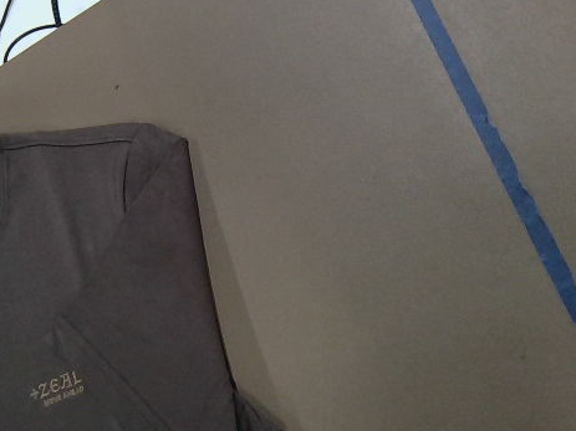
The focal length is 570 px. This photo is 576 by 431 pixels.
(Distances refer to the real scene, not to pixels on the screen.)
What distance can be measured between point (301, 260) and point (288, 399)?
0.083 metres

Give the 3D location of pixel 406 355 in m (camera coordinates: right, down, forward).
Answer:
(0.065, 0.078, 0.324)

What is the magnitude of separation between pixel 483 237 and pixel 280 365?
0.453 feet

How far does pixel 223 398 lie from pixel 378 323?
10.4cm

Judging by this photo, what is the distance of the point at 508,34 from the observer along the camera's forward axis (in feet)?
1.108

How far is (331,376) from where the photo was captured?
0.336 metres

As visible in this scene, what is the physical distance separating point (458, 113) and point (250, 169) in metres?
0.132

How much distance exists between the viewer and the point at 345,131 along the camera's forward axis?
0.360 m

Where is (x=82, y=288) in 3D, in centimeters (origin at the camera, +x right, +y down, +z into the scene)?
(-14.6, 5.2, 40.1)

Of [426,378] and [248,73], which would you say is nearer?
[426,378]

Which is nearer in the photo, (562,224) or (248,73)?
(562,224)

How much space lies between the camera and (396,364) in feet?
1.065

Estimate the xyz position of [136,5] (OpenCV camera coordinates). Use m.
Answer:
(-0.116, -0.161, 0.434)

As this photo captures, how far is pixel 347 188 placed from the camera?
1.157 feet

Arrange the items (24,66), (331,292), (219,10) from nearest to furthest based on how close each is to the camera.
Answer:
(331,292), (219,10), (24,66)

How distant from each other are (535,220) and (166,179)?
231 millimetres

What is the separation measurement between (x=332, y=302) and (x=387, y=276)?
3.6cm

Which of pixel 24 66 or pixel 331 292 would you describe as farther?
pixel 24 66

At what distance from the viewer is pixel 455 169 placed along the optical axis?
1.095 feet

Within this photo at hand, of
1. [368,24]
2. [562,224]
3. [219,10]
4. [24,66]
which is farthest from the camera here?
[24,66]

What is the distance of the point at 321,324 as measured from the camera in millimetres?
343

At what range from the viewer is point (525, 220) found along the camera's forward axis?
31.7cm

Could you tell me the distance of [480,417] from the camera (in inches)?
12.06
